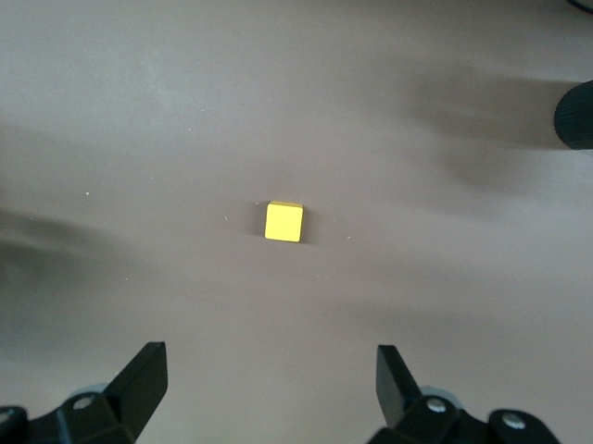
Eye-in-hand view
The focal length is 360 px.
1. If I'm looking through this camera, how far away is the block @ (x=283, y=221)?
510 mm
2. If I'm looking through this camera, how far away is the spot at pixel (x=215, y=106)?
532 mm
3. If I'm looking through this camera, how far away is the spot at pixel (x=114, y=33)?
516 mm
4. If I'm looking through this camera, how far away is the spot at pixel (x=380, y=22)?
507 mm
